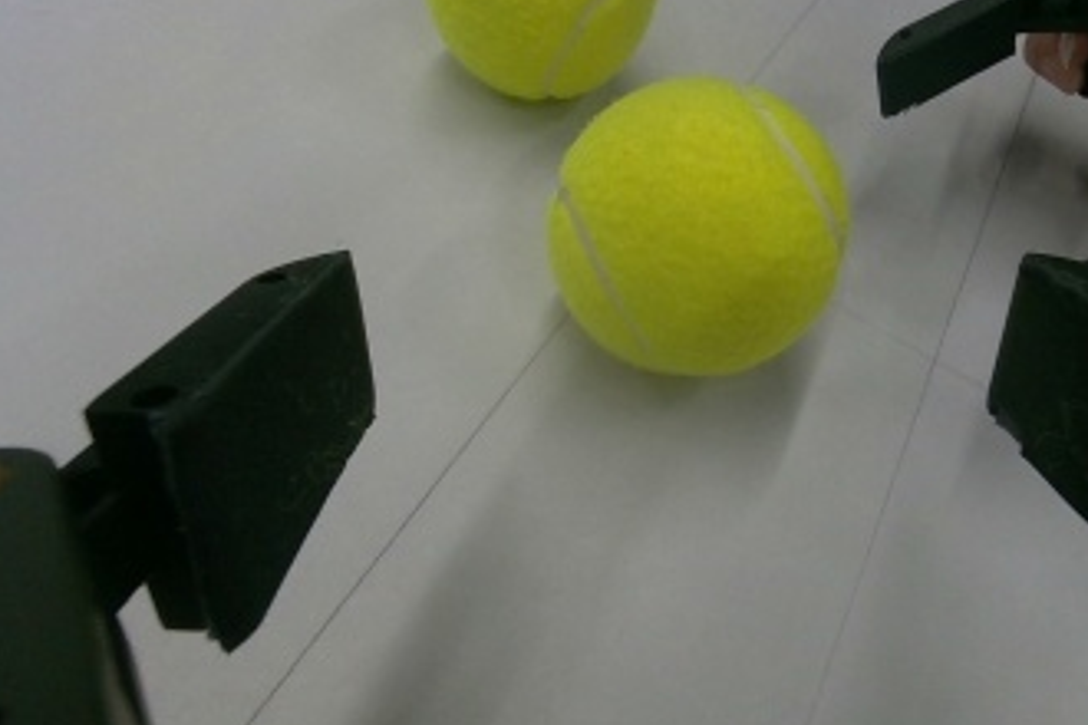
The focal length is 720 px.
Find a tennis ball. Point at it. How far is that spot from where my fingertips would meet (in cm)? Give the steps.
Where the fingertips would meet: pixel (667, 318), depth ≈ 10.8 cm
Tennis ball: pixel (697, 209), depth ≈ 13.4 cm
Forward = object depth - fingertip depth = 13.4 - 10.8 = 2.6 cm
Right of the fingertips ≈ 0.7 cm
Down from the fingertips ≈ -2.2 cm
Total distance = √(forward² + right² + down²) = √(2.6² + 0.7² + (-2.2)²) = 3.5 cm
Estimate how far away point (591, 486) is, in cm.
16.3
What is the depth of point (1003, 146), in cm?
26.9
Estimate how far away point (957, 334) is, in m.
0.213
